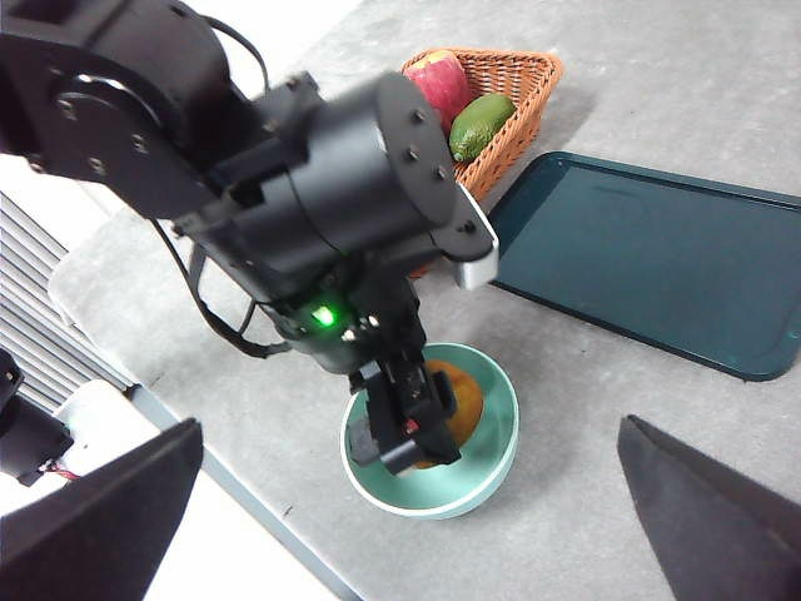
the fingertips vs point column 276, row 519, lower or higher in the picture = higher
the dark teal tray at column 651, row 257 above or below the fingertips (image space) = above
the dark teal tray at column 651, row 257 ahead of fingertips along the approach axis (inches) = 12.7
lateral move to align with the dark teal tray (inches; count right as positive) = 7.4
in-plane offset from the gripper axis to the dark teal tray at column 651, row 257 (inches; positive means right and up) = [7.4, -2.3]
